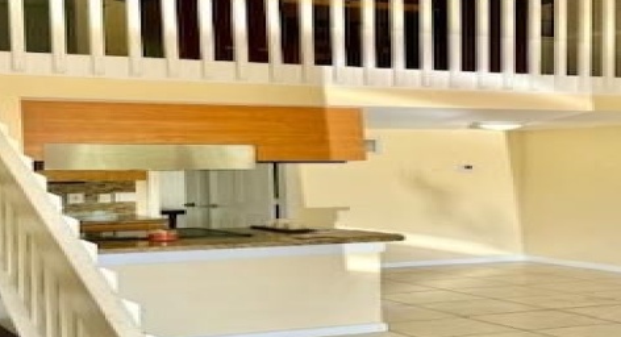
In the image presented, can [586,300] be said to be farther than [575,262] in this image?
No

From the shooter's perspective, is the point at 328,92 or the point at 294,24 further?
the point at 294,24

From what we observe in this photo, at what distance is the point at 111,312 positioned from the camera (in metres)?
2.84

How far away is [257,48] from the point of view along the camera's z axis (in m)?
7.90

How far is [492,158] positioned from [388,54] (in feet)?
12.1

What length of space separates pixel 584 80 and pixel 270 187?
402 cm

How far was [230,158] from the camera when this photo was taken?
6.77 metres

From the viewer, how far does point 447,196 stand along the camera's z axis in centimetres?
1153

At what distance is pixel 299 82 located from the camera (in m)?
6.74

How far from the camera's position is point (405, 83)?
7.07 m

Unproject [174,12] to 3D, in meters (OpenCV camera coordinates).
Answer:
(-0.81, -0.93, 6.44)

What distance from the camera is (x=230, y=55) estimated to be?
7677 mm

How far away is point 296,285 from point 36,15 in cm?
806

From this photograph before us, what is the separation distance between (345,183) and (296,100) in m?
4.35

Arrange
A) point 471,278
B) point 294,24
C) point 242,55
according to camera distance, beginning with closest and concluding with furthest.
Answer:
point 242,55
point 294,24
point 471,278

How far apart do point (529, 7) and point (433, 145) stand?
4102 millimetres

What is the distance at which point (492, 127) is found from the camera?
963 centimetres

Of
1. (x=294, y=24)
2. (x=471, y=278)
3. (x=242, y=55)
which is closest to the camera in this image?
(x=242, y=55)

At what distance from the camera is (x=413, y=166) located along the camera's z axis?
1140cm

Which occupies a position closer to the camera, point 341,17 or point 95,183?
point 341,17

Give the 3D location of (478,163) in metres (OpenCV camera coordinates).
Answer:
(1.86, -0.05, 11.65)

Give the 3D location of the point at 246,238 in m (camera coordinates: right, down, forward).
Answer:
(-0.42, 0.47, 7.04)

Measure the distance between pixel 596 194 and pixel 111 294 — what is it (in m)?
8.54
